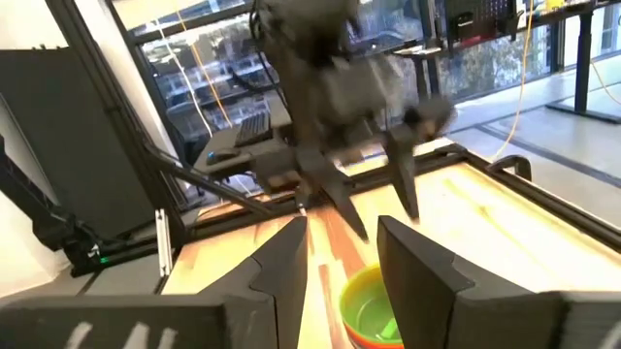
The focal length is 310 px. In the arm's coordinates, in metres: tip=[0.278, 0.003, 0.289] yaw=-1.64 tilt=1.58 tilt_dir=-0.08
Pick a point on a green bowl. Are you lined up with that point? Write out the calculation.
Green bowl: pixel (367, 315)
Where the gripper would land, going straight down: below the image
Error right in the image ~ -0.010 m
Error up in the image ~ 0.207 m
Image right, in the arm's axes = (cos(yaw), sin(yaw)) = (cos(-1.64), sin(-1.64)) = (-0.069, -0.998)
Image up, in the arm's axes = (-sin(yaw), cos(yaw)) = (0.998, -0.069)
Move = error right * image right + error up * image up = -0.010 * (-0.069, -0.998) + 0.207 * (0.998, -0.069) = (0.207, -0.004) m
Target = tip + move = (0.278, 0.003) + (0.207, -0.004) = (0.485, -0.001) m
Distance to move = sqrt(0.207**2 + (-0.004)**2) = 0.207 m
Lined up (within 0.02 m)? 0.207 >= 0.02, so no
